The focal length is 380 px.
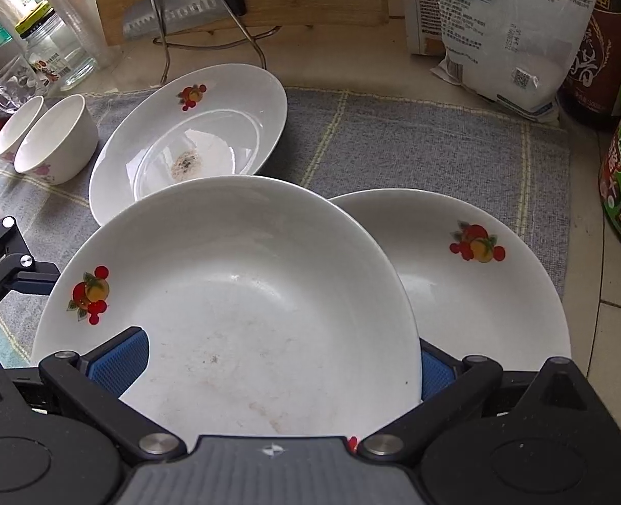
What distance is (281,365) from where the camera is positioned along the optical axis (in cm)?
14.4

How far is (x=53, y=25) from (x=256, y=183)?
55.3cm

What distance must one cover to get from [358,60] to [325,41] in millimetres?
52

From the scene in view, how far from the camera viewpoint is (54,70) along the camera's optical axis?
1.486ft

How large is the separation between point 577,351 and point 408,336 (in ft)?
0.416

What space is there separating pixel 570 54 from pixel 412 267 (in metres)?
0.169

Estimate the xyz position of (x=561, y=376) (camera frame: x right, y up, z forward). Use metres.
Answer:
(0.064, -0.031, 0.077)

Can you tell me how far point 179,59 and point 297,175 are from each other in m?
0.272

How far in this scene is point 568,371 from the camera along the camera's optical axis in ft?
0.254

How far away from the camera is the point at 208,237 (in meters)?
0.160

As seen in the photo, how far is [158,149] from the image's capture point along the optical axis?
0.315 m

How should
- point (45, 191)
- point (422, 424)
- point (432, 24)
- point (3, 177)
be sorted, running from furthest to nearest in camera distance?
point (3, 177) > point (45, 191) > point (432, 24) > point (422, 424)

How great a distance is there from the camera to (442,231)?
7.44 inches

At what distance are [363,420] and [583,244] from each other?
17.2 centimetres

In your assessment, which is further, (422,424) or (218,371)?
(218,371)

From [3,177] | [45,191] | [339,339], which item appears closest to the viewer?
[339,339]

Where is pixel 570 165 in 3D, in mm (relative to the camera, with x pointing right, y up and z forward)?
(178, 56, 209)

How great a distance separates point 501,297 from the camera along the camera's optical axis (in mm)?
173

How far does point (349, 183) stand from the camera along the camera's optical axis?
0.809ft

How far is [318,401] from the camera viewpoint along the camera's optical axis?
0.133 metres

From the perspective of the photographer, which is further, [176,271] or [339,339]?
[176,271]

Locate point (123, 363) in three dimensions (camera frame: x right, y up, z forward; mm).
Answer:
(-58, -36, 106)

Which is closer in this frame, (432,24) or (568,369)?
(568,369)
